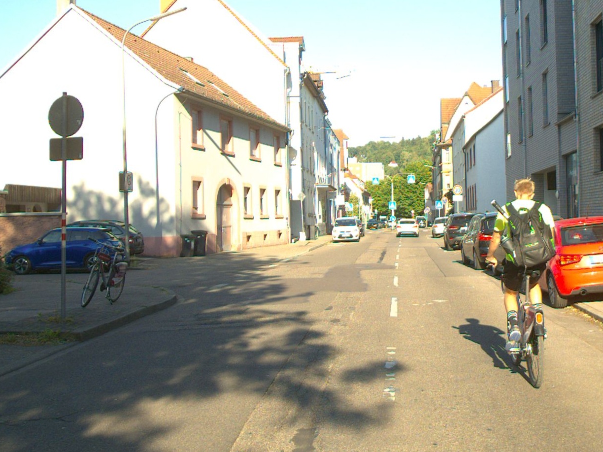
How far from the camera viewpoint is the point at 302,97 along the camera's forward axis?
58.1 m

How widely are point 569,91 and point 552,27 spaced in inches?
94.0

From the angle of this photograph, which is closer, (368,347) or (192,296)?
(368,347)

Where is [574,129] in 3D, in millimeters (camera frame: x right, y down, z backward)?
(8859, -2995, -25247)

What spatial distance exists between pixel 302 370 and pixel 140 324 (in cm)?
563

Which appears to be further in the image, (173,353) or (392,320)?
(392,320)

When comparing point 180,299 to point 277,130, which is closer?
point 180,299

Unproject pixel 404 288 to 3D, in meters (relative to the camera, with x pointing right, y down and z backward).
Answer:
(2.25, 1.30, -17.32)

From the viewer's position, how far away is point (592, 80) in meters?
22.5

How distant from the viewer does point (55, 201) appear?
34152 mm

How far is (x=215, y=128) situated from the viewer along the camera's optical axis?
3788 centimetres

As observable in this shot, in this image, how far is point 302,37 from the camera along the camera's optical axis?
5722cm

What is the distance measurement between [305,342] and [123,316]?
4.33 m

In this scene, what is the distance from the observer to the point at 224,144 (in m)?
39.5

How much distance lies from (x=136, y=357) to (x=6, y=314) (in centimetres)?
505

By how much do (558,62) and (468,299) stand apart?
15.4 meters

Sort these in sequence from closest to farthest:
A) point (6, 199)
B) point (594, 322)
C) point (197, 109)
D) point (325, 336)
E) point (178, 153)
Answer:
1. point (325, 336)
2. point (594, 322)
3. point (6, 199)
4. point (178, 153)
5. point (197, 109)

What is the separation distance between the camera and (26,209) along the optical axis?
3321cm

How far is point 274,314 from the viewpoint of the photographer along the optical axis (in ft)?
43.4

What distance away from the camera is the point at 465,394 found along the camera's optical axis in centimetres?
691

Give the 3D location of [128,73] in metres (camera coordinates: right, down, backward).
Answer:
(-7.33, -6.18, -34.16)

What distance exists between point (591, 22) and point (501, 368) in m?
17.2

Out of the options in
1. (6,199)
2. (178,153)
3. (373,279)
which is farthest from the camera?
(178,153)
